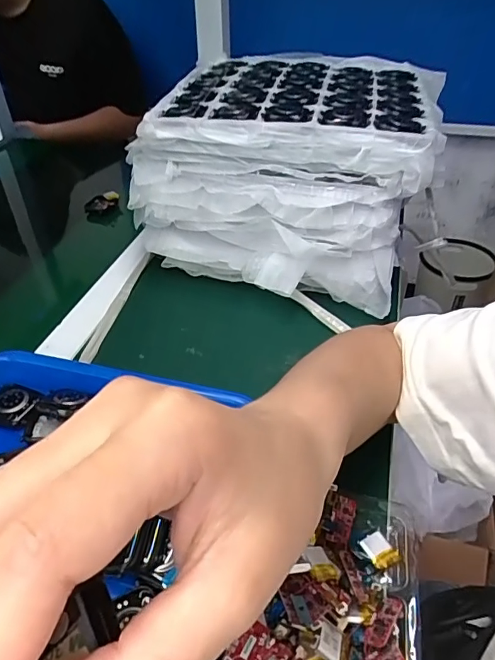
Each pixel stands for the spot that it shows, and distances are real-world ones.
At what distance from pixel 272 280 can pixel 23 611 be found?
425mm

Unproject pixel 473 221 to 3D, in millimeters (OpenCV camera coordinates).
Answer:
(563, -269, 1185)

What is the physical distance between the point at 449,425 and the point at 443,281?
3.051ft

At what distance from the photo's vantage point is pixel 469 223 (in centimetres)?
118.7

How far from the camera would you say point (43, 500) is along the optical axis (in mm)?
97

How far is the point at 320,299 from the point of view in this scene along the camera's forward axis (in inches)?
19.29

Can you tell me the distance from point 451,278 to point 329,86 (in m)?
0.77

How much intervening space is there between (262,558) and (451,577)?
759 mm

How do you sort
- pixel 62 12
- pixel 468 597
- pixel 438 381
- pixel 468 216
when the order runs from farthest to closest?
pixel 468 216
pixel 62 12
pixel 468 597
pixel 438 381

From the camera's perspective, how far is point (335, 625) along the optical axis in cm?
26.0

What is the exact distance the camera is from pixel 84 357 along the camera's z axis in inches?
18.13

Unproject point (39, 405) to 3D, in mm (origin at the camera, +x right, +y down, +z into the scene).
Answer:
(-159, 58, 364)

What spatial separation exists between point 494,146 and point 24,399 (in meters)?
1.07

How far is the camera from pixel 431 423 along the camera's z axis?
1.000 feet

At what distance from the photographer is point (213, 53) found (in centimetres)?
68.5

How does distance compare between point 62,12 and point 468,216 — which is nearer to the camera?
point 62,12

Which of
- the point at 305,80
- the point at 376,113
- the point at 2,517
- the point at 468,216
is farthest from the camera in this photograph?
the point at 468,216

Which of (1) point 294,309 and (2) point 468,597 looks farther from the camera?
(1) point 294,309

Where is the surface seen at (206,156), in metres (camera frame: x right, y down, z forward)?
(-0.040, -0.170, 0.465)

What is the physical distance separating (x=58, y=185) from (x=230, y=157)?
742 millimetres

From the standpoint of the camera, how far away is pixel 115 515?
0.10m

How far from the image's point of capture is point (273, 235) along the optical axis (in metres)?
0.48

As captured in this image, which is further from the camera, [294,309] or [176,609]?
[294,309]
